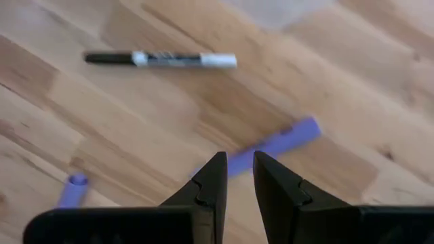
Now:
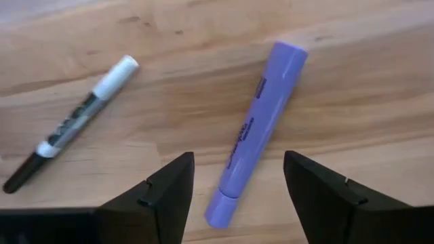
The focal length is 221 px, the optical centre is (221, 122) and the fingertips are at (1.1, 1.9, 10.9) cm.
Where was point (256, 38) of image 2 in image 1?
[303, 107]
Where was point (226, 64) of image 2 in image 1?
[278, 105]
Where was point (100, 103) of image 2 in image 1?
[199, 65]
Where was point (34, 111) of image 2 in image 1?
[150, 32]
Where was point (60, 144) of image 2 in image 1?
[153, 64]
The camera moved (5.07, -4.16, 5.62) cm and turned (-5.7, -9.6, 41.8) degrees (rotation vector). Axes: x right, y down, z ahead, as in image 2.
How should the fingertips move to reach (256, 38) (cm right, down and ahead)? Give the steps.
Same point in image 1: (303, 107)
Lens distortion: small
Without the rotation = (303, 107) rotated by (5.7, 9.6, -41.8) degrees = (304, 15)
Parallax in x = 304 − 256 = 48 px
Pixels from centre = 304 − 221 = 83 px
Depth = (focal length × move right − pixels from centre × move ahead) / parallax = (221 × 5.07 − 83 × 5.62) / 48 = (1120.47 − 466.46) / 48 = 654.01 / 48 = 13.6 cm
Right of the camera = (x − centre x) × depth / focal length = (256 − 221) × 13.6 / 221 = 2.2 cm
Down from the camera = (y − centre y) × depth / focal length = (38 − 122) × 13.6 / 221 = -5.2 cm
From the fingertips = (right, down, depth) − fingertips = (2.2, -5.2, 13.6) − (1.1, 1.9, 10.9) = (1.1, -7.1, 2.7) cm
If I closed now, would that point be between the fingertips? no
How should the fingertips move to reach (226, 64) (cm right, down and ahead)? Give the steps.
Same point in image 1: (278, 105)
Lens distortion: small
Without the rotation = (278, 105) rotated by (5.7, 9.6, -41.8) degrees = (282, 33)
Parallax in x = 282 − 226 = 56 px
Pixels from centre = 282 − 221 = 61 px
Depth = (focal length × move right − pixels from centre × move ahead) / parallax = (221 × 5.07 − 61 × 5.62) / 56 = (1120.47 − 342.82) / 56 = 777.65 / 56 = 13.9 cm
Right of the camera = (x − centre x) × depth / focal length = (226 − 221) × 13.9 / 221 = 0.3 cm
Down from the camera = (y − centre y) × depth / focal length = (64 − 122) × 13.9 / 221 = -3.6 cm
From the fingertips = (right, down, depth) − fingertips = (0.3, -3.6, 13.9) − (1.1, 1.9, 10.9) = (-0.8, -5.5, 3.0) cm
If I closed now, would that point be between the fingertips? no
